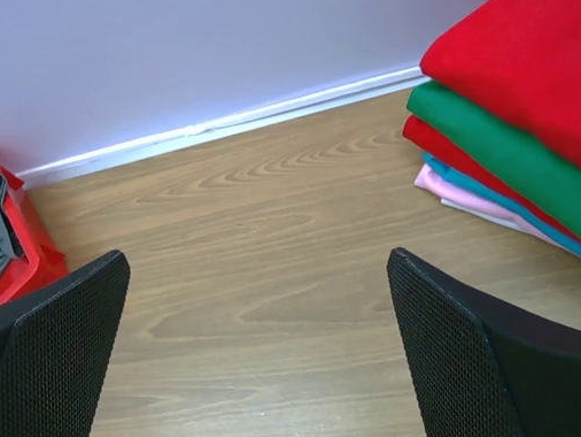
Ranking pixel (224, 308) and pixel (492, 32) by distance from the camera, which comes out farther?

Pixel (224, 308)

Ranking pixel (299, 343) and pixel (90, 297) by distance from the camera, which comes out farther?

Pixel (299, 343)

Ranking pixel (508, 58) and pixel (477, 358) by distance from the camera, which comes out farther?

Pixel (508, 58)

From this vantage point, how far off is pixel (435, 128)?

39.5 centimetres

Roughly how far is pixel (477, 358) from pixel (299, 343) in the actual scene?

35.6 centimetres

